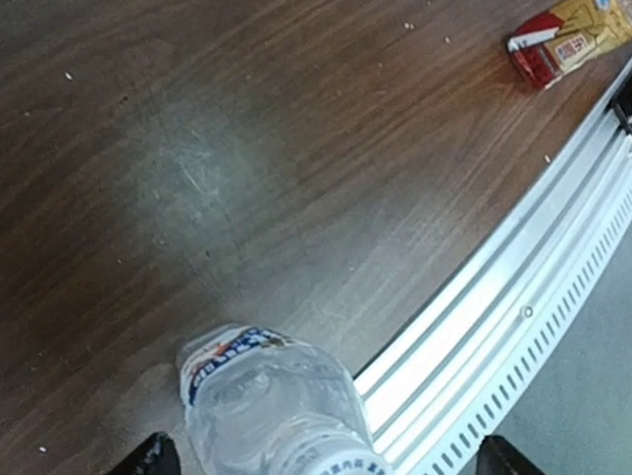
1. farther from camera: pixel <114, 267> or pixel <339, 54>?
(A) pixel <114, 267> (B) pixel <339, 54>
(B)
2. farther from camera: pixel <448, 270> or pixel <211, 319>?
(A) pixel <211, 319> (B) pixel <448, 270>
(B)
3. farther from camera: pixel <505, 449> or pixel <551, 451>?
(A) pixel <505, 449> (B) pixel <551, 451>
(B)
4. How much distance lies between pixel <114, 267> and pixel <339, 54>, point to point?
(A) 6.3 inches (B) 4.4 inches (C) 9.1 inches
(C)
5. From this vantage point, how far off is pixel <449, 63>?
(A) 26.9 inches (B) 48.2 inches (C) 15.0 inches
(C)
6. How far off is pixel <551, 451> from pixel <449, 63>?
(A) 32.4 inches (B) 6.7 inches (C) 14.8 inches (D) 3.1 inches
(C)
